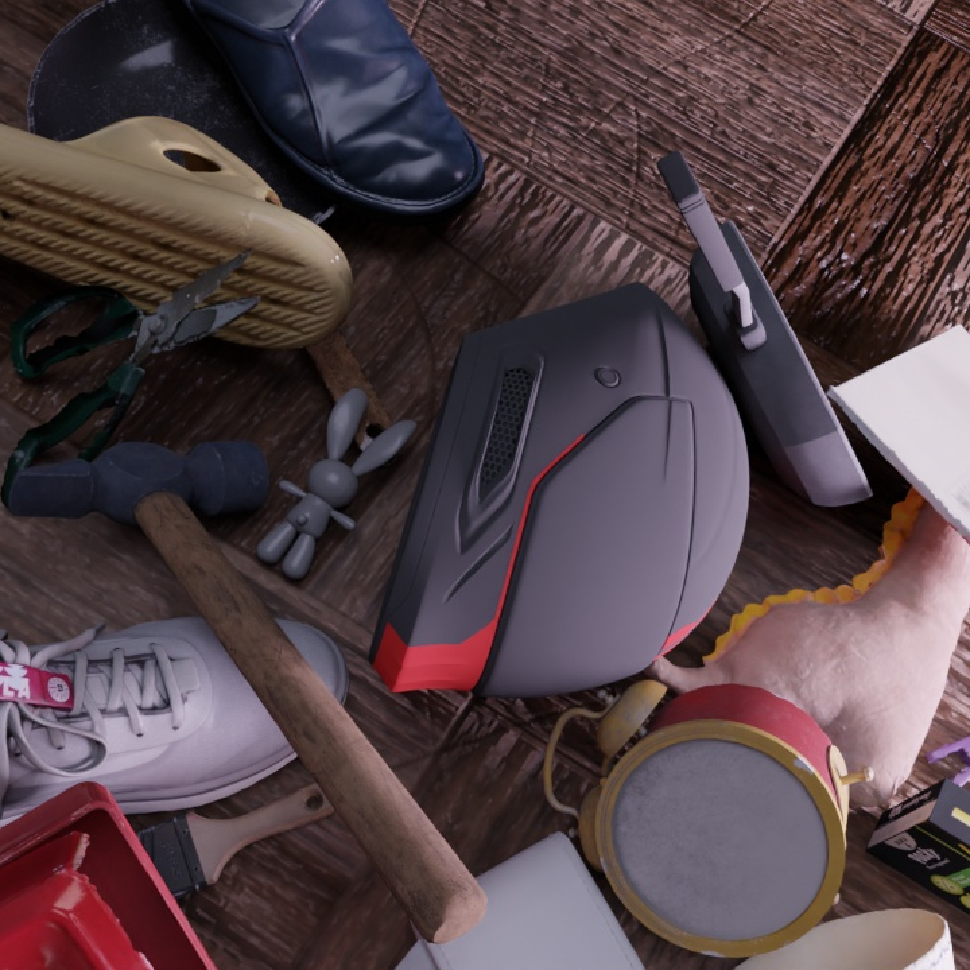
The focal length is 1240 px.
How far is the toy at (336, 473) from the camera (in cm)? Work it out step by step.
Edge pixels: (366, 396), (262, 563)
Physical span: about 11.0 cm
Apparent span = sqrt((366 - 262)^2 + (563 - 396)^2) = 197 px
Depth = focal length * physical span / apparent span = 1240 * 11.0 / 197 = 69.2 cm
